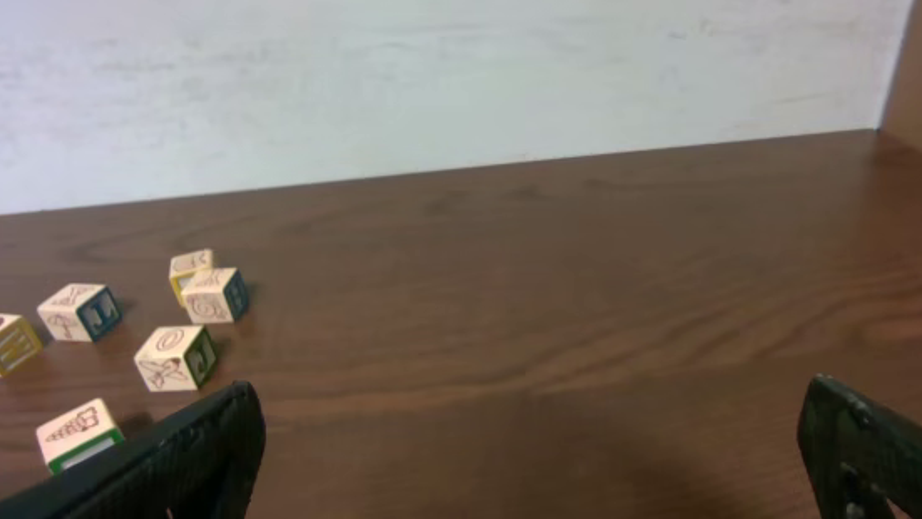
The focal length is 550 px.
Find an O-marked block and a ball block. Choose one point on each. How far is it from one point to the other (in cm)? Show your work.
O-marked block: at (215, 295), depth ≈ 38.3 cm
Ball block: at (81, 432), depth ≈ 27.6 cm
Difference across the image ≈ 5.8 cm
Depth difference = 38.3 − 27.6 = 10.7 cm
Total distance = √(difference across the image² + depth difference²) = √(5.8² + 10.7²) = 12.2 cm
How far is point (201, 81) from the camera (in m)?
0.518
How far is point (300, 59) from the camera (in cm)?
52.2
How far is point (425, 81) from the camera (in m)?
0.551
